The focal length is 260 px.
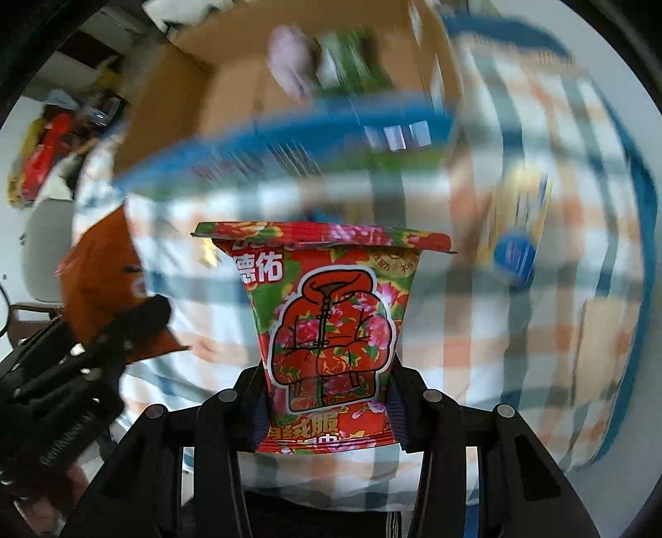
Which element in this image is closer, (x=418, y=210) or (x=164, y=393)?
(x=418, y=210)

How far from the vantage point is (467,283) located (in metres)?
0.21

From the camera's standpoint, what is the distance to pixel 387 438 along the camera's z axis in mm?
97

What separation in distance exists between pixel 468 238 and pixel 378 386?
18.0 centimetres

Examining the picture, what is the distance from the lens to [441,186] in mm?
214

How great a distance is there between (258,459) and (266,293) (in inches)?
11.18

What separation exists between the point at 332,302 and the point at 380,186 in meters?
0.18

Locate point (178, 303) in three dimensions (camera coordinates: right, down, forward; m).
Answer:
(-0.188, 0.030, 0.278)

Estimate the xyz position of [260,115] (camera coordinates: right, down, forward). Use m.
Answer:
(-0.086, -0.205, 0.263)

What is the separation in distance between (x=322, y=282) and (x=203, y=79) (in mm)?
429

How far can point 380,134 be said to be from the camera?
0.584ft

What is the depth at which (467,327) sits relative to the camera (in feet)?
0.71

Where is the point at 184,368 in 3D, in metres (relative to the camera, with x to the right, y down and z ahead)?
(-0.188, 0.116, 0.278)

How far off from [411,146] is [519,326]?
0.675ft

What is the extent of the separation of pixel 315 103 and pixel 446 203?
18.5 centimetres

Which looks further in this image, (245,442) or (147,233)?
(147,233)

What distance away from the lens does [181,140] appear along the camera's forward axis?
279 millimetres

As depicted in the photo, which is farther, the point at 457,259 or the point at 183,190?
the point at 183,190

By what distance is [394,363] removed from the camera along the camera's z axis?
9.8 centimetres

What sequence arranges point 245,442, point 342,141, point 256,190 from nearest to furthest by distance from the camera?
point 245,442 < point 342,141 < point 256,190

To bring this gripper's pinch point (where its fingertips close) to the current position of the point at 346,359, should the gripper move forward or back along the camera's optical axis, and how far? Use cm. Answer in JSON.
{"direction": "back", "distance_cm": 3.9}

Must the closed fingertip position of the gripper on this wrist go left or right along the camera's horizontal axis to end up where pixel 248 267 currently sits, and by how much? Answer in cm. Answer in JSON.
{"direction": "left", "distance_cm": 2.7}

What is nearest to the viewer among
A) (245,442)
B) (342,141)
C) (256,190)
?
(245,442)

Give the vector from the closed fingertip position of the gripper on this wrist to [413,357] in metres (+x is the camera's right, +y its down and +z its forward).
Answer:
(0.080, 0.038, 0.098)

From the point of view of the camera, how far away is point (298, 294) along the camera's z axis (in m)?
0.08

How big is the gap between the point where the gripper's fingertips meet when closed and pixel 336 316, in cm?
4.9

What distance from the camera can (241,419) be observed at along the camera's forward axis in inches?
2.75
